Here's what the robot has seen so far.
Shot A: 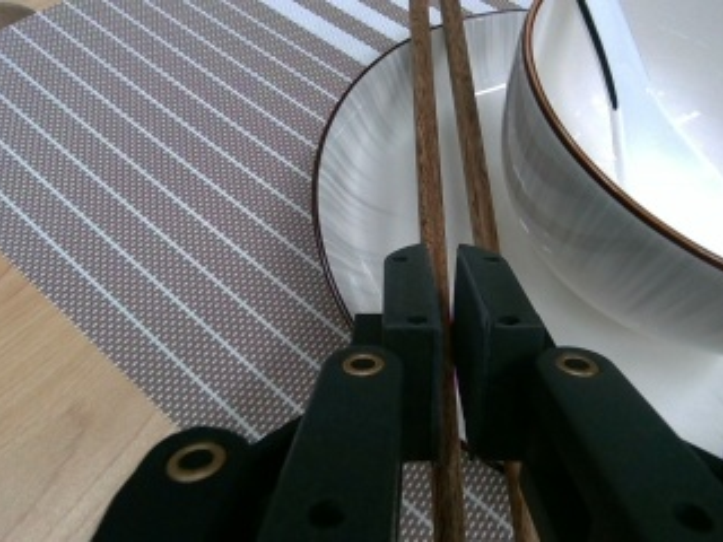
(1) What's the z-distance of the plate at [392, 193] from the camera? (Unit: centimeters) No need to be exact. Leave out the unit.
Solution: 17
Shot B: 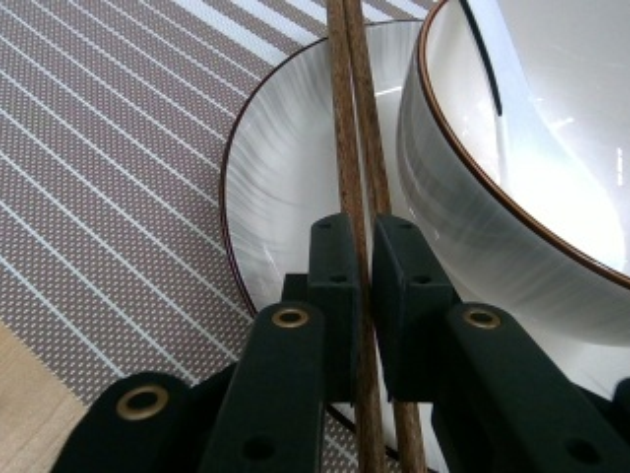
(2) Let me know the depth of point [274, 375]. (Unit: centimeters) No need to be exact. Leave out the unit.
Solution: 6
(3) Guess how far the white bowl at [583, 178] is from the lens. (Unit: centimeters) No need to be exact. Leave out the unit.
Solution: 14
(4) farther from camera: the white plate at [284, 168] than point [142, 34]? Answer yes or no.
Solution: No
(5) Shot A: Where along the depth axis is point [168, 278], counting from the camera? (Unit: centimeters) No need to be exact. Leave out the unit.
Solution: 16
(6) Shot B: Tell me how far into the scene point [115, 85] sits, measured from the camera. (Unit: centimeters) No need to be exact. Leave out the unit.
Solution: 19
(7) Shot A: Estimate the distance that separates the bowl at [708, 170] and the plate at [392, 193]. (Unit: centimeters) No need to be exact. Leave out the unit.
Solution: 10
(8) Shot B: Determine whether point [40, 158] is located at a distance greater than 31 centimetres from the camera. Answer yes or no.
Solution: No
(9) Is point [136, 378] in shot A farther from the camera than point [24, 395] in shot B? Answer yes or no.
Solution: Yes
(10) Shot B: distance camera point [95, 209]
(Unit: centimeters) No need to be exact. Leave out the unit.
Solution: 16
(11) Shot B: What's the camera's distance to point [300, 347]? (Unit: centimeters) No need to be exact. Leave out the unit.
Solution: 6
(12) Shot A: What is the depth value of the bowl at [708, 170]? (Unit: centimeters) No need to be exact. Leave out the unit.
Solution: 14
